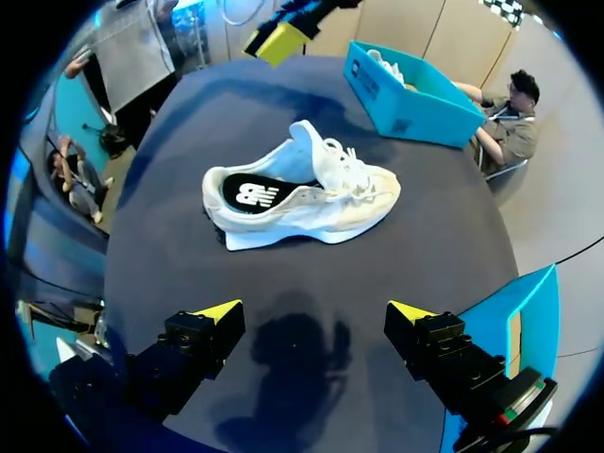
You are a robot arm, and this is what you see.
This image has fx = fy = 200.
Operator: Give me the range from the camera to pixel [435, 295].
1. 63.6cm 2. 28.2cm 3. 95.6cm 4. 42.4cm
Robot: 2
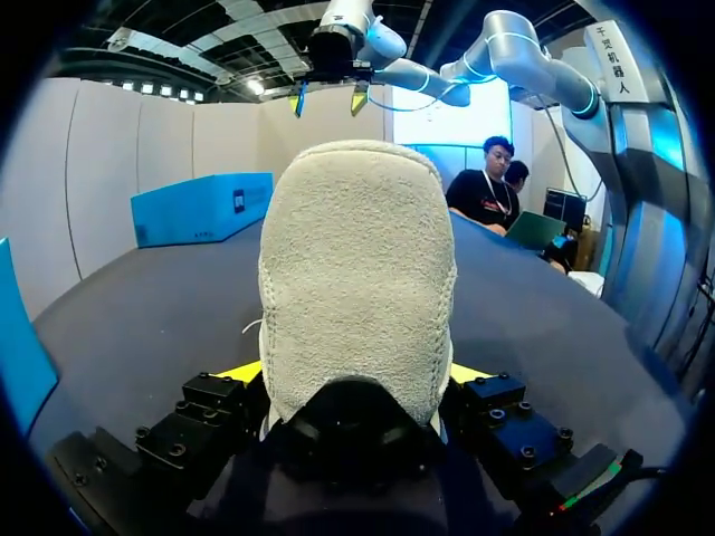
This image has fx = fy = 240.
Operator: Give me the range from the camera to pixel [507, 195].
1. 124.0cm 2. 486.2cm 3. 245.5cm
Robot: 1
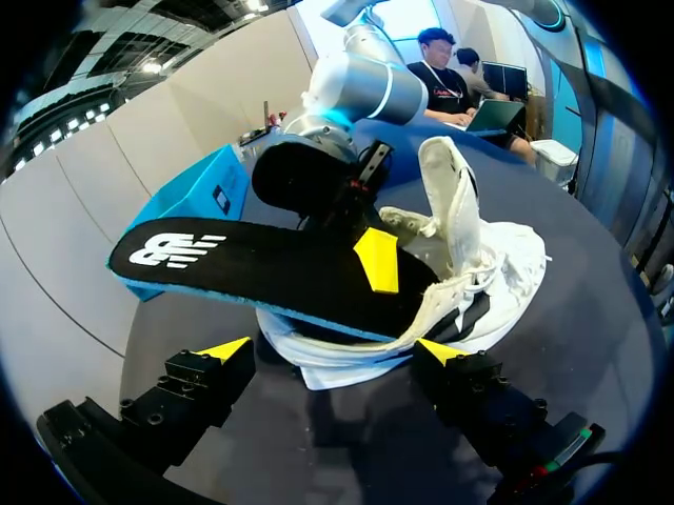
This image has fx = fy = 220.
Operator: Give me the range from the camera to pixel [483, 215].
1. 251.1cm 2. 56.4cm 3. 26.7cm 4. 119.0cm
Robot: 3
